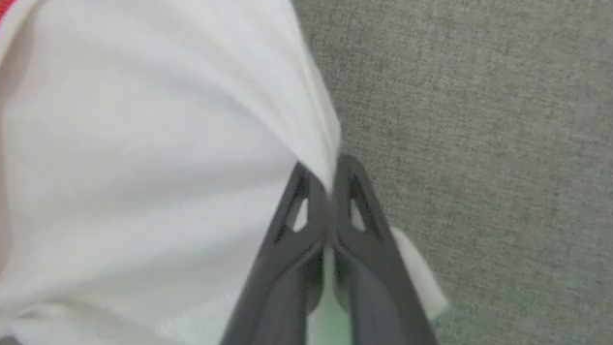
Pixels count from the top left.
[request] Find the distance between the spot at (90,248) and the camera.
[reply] 134mm.
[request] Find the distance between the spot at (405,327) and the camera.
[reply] 65mm.
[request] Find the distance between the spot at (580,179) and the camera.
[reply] 132mm.
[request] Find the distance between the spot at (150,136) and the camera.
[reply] 126mm.
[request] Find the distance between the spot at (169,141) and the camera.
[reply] 126mm.
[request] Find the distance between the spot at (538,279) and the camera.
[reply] 134mm.
